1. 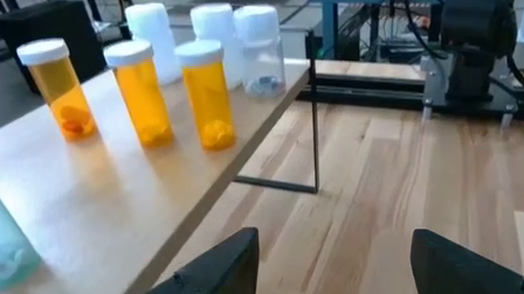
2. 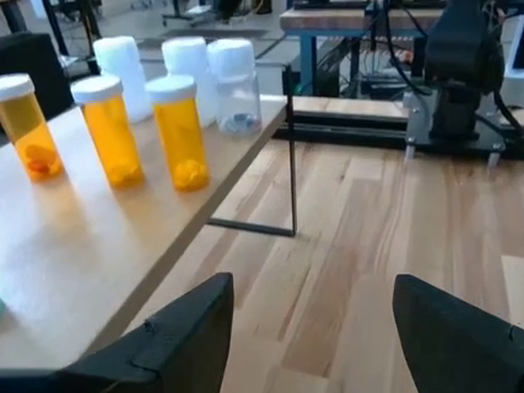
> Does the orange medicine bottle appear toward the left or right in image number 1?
left
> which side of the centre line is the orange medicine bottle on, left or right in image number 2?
left
